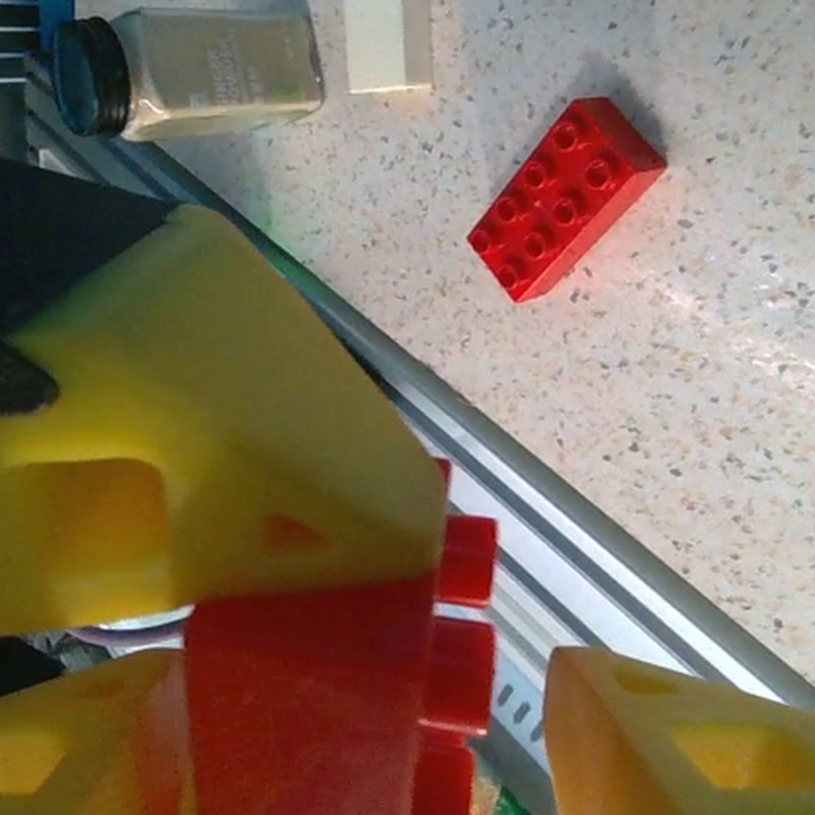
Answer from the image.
Query: In a left-right flipped copy of this picture, which side would the beige brick at pixel (387,32) be on relative to the black-capped bottle at pixel (184,73), left or right?
Result: left
Query: Reading the image from its left edge, does the beige brick at pixel (387,32) come later than the black-capped bottle at pixel (184,73)?
Result: yes
